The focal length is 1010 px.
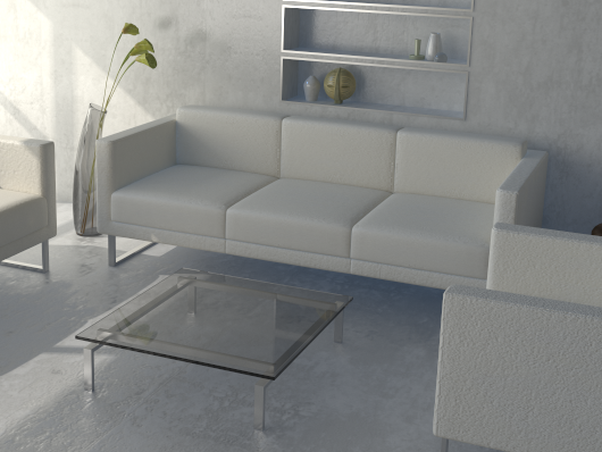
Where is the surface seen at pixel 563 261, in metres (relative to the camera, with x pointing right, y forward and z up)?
(0.85, 3.31, -0.11)

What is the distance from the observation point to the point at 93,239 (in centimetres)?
501

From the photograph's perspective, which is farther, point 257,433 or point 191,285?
point 191,285

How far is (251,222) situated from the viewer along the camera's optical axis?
4.28m

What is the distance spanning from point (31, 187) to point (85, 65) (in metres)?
1.17

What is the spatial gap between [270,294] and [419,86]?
161 centimetres

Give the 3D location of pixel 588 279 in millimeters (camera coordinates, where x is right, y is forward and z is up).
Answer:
(931, 3293, -173)

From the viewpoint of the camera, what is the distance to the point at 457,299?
109 inches

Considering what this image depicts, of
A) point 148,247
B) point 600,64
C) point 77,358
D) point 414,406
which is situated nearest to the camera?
point 414,406

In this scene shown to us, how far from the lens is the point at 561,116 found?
14.8 feet

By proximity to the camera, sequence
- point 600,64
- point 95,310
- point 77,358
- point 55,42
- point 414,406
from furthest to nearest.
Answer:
point 55,42, point 600,64, point 95,310, point 77,358, point 414,406

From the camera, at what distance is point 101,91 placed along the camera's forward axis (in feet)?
17.6

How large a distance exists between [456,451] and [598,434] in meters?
0.54

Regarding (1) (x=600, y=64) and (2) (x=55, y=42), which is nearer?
(1) (x=600, y=64)

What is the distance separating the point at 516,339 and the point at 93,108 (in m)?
2.80

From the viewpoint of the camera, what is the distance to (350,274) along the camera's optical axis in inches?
183

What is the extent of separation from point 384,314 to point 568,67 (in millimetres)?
1379

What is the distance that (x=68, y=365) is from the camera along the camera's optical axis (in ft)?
11.9

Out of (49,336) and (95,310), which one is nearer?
(49,336)

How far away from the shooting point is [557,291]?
3.34m

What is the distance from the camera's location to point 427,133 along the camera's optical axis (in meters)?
4.54

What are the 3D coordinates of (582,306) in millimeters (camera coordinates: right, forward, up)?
(747, 2711, -212)

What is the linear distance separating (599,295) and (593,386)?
660 mm
